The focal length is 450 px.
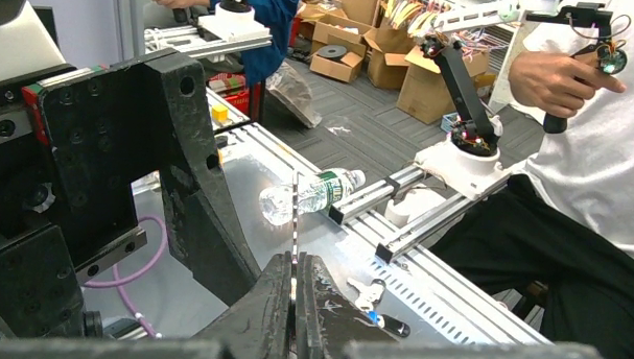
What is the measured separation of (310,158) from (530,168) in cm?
145.7

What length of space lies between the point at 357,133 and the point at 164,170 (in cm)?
251.5

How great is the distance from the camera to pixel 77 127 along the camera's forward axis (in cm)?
15.5

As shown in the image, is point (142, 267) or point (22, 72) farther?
point (142, 267)

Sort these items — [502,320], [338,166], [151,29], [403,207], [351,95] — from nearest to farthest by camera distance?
[502,320] → [403,207] → [151,29] → [338,166] → [351,95]

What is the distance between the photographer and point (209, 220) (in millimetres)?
179

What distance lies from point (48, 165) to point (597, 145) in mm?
972

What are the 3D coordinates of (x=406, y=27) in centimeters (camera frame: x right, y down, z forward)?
(62.5, -105.6, 321.7)

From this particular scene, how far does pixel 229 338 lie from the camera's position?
76mm

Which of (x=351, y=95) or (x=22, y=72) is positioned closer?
(x=22, y=72)

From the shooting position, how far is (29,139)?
15.2 cm

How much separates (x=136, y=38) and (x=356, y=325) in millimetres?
671

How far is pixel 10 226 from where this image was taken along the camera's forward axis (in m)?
0.155

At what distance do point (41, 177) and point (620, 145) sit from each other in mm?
975

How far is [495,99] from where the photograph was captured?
3378mm

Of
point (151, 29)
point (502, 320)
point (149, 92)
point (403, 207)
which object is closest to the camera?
point (149, 92)

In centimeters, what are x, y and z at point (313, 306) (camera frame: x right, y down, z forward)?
(-0.1, 2.7, 9.5)

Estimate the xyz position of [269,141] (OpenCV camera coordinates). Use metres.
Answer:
(-0.100, -0.079, 0.958)

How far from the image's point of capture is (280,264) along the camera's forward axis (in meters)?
0.128

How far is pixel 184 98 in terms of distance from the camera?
17.0 centimetres

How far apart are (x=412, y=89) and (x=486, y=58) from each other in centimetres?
62.8

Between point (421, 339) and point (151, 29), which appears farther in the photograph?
point (151, 29)

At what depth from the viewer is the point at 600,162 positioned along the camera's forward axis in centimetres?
89.2
